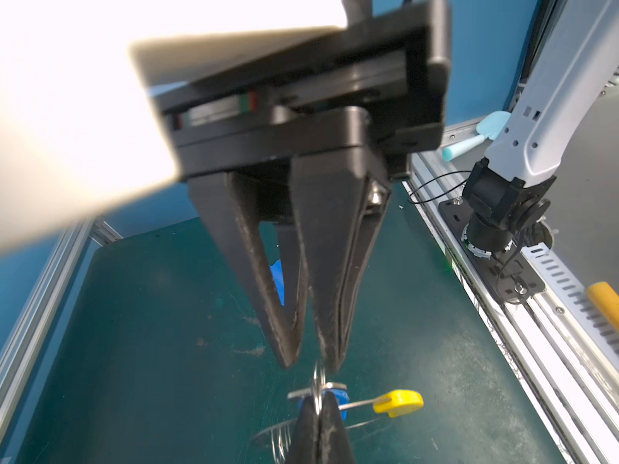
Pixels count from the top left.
* **depth at the spot at column 253, row 266:** 4.0 inches
* **the spot at column 491, row 391 ↔ the spot at column 542, row 280 distance:** 6.9 inches
* **the spot at column 542, row 280 distance from viewpoint:** 14.4 inches
* **depth reading for the spot at column 12, row 347:** 15.2 inches
